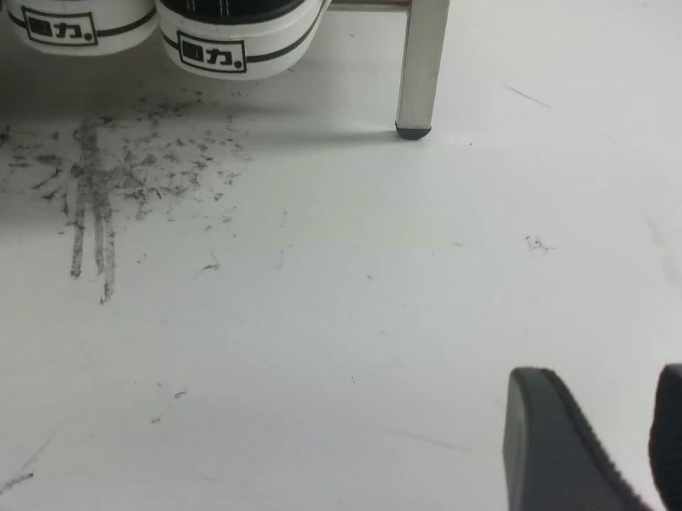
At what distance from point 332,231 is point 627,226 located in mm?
154

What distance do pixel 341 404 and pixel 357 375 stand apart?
0.051 ft

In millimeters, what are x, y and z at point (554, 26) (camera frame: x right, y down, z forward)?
(169, -182, 517)

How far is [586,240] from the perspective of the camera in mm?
328

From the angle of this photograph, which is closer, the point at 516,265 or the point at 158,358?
the point at 158,358

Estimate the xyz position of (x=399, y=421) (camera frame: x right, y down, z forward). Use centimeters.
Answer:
(2.2, 6.3, 24.4)

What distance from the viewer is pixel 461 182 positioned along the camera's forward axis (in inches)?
14.11

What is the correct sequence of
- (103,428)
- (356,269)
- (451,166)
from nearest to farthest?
(103,428), (356,269), (451,166)

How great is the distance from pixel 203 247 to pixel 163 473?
0.382ft

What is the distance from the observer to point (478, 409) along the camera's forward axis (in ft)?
0.820

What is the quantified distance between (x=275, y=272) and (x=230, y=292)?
0.024 metres

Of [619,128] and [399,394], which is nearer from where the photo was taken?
[399,394]

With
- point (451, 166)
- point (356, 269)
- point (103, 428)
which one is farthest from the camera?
point (451, 166)

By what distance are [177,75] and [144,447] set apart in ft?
0.905

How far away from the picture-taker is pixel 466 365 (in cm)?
26.5

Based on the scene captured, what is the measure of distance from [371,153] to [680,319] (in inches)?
7.13

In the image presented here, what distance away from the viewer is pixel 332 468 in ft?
0.751

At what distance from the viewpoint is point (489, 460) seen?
0.234 m

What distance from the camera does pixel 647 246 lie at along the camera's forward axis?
0.327 meters

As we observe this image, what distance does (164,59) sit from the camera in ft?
1.457

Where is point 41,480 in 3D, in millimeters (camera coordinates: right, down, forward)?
(-102, 77, 220)

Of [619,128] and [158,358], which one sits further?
[619,128]

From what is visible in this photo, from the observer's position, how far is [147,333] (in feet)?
0.882
